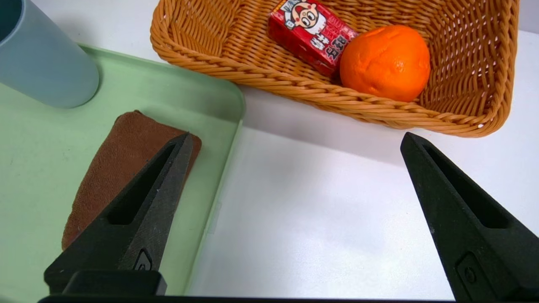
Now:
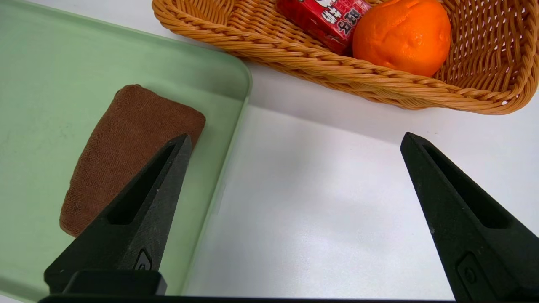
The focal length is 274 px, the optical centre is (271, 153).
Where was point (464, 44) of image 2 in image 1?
[445, 67]
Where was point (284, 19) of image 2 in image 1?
[276, 44]
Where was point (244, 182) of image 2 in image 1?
[240, 201]
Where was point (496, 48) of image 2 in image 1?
[473, 72]
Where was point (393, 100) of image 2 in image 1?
[379, 120]
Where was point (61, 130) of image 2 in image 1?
[63, 153]
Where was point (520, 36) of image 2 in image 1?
[494, 62]
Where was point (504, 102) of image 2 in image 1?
[480, 125]
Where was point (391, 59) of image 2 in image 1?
[375, 84]
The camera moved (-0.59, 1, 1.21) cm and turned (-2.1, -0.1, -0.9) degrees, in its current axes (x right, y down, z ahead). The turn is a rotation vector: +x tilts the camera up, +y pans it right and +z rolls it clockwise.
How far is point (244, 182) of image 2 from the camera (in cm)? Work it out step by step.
Match in image 1: (240, 201)
Lens distortion: small
With the camera's turn undone = (240, 201) rotated by (2.1, 0.1, 0.9) degrees = (240, 190)
Shift in y = 190 - 182 = 8 px, too small to triangulate
Depth ≈ 26.5 cm
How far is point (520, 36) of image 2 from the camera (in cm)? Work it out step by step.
Match in image 1: (494, 62)
Lens distortion: small
With the camera's turn undone = (494, 62) rotated by (2.1, 0.1, 0.9) degrees = (499, 54)
Shift in x = 499 - 520 = -21 px
Pixels from centre = 499 - 271 = 228 px
Depth = (focal length × move right - pixels from centre × move ahead) / shift = (274 × (-0.59) - 228 × 1.21) / (-21) = (-161.66 - 275.88) / (-21) = -437.54 / (-21) = 20.8 cm
